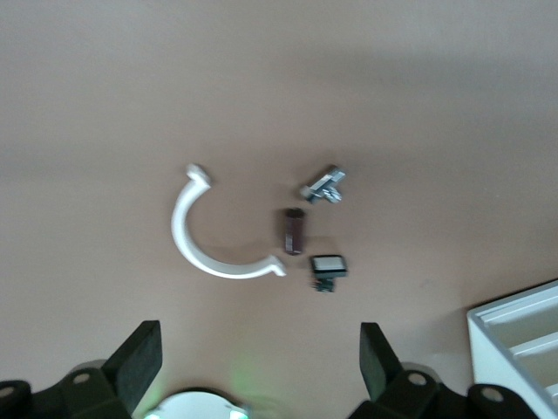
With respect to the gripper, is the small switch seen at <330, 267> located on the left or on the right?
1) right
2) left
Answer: 1)
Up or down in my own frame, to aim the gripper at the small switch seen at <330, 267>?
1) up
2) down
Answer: 2)
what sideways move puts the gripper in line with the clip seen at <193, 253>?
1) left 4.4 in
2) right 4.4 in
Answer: 1)
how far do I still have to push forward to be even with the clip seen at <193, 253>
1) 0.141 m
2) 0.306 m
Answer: 2)
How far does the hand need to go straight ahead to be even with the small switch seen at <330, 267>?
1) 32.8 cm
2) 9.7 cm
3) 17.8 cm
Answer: 1)
